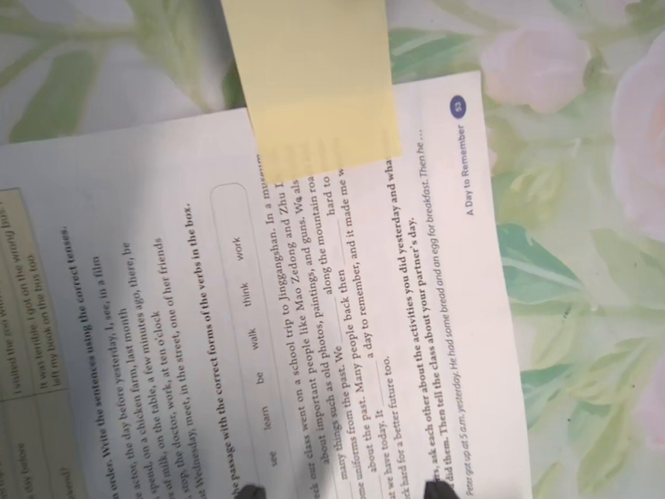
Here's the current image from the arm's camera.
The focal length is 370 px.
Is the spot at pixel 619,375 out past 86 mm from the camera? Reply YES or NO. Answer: YES
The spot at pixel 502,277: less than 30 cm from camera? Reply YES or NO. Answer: YES
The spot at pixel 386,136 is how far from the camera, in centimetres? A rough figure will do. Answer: It's roughly 14 cm from the lens.
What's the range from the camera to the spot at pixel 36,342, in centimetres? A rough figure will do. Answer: Maybe 14 cm.
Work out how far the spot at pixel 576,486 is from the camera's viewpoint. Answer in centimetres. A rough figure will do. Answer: Estimated at 14 cm.
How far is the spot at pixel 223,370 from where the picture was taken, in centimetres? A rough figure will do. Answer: It's about 14 cm away.
